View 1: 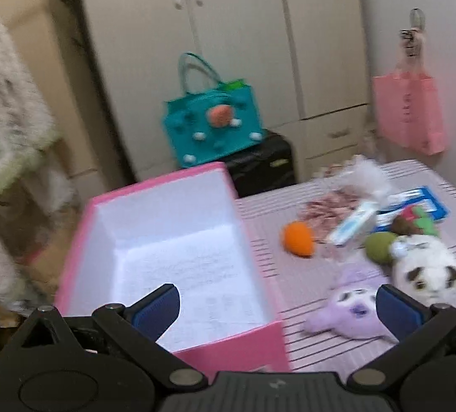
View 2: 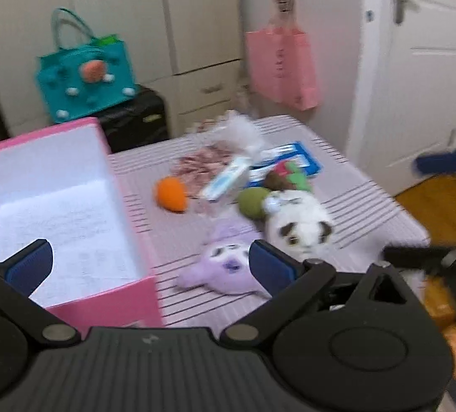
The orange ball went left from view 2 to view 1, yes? No.
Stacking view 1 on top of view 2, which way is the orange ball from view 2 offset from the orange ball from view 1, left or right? Left.
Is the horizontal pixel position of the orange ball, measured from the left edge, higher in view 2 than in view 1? No.
